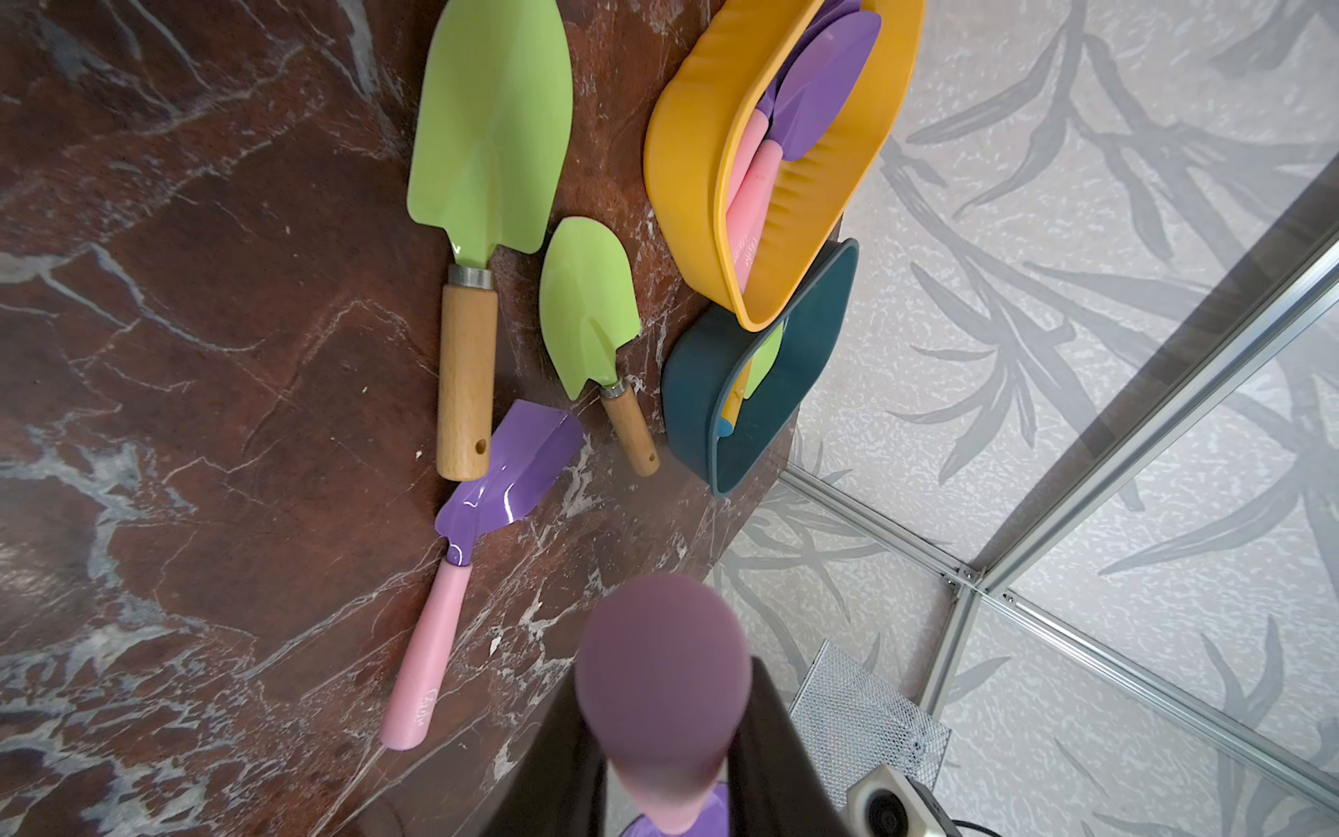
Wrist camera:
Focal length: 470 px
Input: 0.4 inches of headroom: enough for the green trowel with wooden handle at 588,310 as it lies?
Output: no
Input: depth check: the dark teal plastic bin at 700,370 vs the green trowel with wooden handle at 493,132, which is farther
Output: dark teal plastic bin
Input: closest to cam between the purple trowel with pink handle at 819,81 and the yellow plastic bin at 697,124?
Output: yellow plastic bin
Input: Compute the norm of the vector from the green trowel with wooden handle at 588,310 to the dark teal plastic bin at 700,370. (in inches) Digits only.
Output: 4.2
